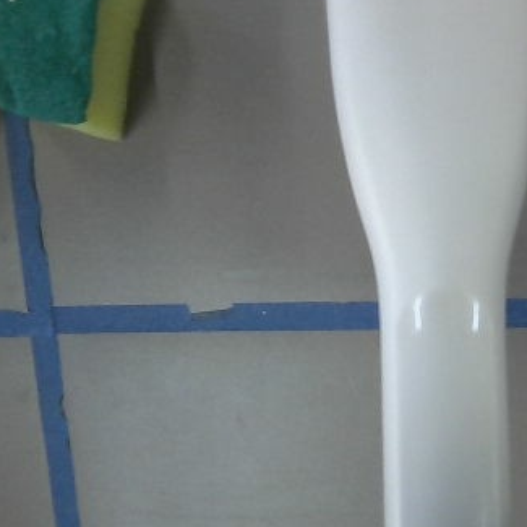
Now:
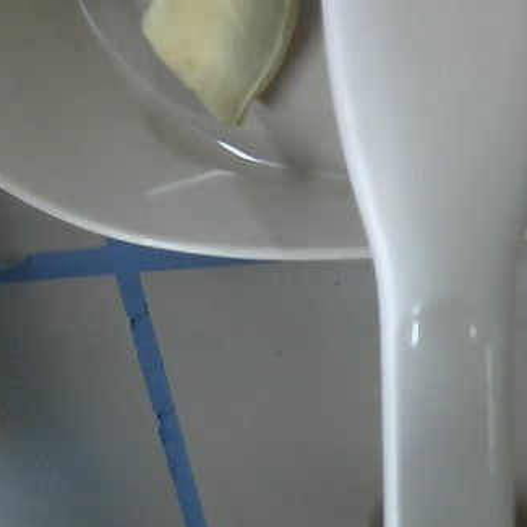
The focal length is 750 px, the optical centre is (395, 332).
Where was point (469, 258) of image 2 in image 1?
moved
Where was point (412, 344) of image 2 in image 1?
moved
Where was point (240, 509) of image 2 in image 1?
out of view
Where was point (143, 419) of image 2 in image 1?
out of view
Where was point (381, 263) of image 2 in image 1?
moved
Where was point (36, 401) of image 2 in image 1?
out of view
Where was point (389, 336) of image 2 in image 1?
moved
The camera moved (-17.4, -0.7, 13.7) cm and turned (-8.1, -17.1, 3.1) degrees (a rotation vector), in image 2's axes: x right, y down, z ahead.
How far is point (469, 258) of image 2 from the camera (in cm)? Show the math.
Match in image 1: it moved, so can't triangulate
Estimated depth ≈ 10.7 cm
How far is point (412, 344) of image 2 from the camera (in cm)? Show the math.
Match in image 1: it moved, so can't triangulate
Estimated depth ≈ 10.8 cm
